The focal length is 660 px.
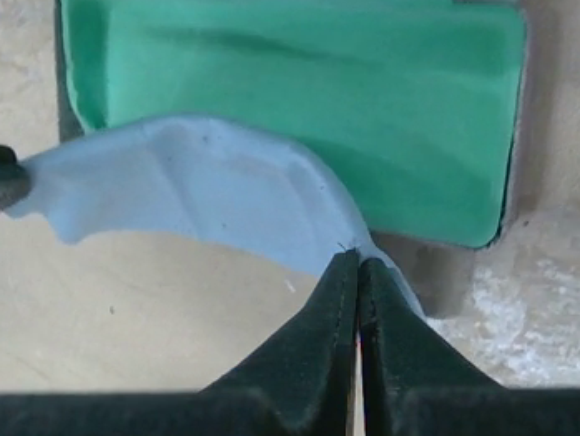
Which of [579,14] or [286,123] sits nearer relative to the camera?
[579,14]

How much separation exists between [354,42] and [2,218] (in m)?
0.190

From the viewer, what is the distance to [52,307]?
0.301 meters

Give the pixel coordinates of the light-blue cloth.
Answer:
(203, 187)

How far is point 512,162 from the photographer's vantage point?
0.526 feet

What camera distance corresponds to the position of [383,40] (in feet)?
0.605

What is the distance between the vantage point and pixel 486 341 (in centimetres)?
19.5

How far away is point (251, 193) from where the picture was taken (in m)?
0.188

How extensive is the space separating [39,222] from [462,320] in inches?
7.29

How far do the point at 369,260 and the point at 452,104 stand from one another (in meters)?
0.058

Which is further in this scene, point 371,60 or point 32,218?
point 32,218

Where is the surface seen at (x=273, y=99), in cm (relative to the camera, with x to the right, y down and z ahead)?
(-0.5, -3.8, 21.0)

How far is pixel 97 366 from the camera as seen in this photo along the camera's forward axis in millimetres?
295

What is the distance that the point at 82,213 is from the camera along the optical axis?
0.210m

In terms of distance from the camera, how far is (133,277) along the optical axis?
0.269 meters

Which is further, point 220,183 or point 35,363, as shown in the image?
point 35,363

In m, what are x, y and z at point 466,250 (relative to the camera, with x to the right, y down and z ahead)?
(0.053, 0.010, 0.191)

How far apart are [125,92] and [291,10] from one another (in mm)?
76
